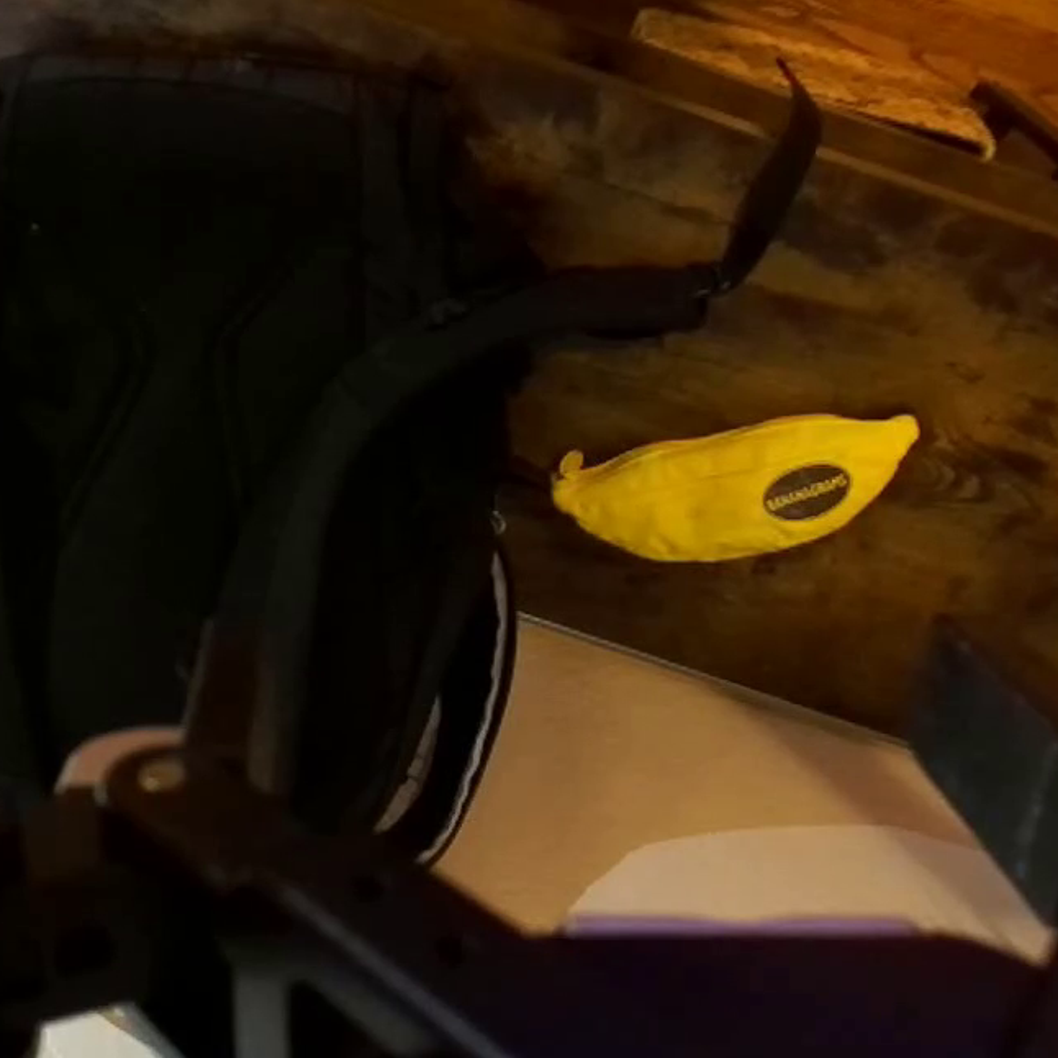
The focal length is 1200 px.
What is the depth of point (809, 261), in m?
0.691
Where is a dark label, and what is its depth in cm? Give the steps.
Position in the image: (809, 488)
Edge pixels: (769, 511), (846, 472)
Size in pixels = √((846 - 769)² + (511 - 472)²) = 86 px
Physical size ≈ 4.9 cm
Distance from the camera = focal length · physical size / size in pixels = 1200 · 4.9 / 86 = 68.4 cm
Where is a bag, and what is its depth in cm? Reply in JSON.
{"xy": [198, 292], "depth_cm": 67.7}
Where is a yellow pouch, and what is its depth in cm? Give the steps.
Position in the image: (723, 497)
Edge pixels: (574, 518), (896, 465)
Size in pixels = √((896 - 574)² + (518 - 465)²) = 326 px
Physical size ≈ 19.0 cm
Distance from the camera = focal length · physical size / size in pixels = 1200 · 19.0 / 326 = 69.9 cm
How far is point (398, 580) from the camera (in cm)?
65.1
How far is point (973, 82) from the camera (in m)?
1.259
